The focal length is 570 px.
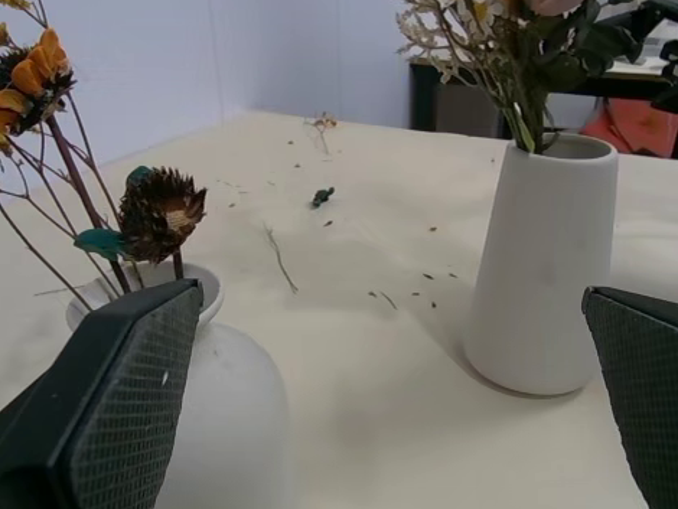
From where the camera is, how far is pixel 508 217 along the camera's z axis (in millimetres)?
291

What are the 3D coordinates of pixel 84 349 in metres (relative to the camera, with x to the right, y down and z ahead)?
(-0.032, 0.012, 0.072)

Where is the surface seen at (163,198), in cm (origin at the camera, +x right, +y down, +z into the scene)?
(-4.9, -1.5, 15.9)

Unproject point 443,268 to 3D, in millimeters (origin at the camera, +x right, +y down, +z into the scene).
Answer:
(83, 12, 453)

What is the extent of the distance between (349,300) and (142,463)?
0.342m

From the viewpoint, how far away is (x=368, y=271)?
45.3 centimetres

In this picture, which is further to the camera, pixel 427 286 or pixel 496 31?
pixel 427 286

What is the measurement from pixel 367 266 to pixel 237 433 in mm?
294

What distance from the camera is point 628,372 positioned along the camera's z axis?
0.088 meters

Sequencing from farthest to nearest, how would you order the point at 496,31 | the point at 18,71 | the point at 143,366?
the point at 496,31, the point at 18,71, the point at 143,366

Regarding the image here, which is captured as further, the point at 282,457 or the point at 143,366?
the point at 282,457

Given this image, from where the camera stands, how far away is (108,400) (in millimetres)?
66

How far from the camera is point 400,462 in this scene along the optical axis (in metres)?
0.276

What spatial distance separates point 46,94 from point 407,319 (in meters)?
0.271

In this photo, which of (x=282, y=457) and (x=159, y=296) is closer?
(x=159, y=296)

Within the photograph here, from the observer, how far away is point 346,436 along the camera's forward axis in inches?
11.51

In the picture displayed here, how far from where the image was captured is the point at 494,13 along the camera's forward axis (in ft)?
0.777

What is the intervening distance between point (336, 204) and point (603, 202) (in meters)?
0.336

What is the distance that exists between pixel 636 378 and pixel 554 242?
0.204m

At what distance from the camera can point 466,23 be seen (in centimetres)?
24.9

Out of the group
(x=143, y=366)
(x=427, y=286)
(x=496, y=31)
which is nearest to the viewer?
(x=143, y=366)

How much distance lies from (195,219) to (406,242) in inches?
13.76

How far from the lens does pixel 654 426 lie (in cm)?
7.9
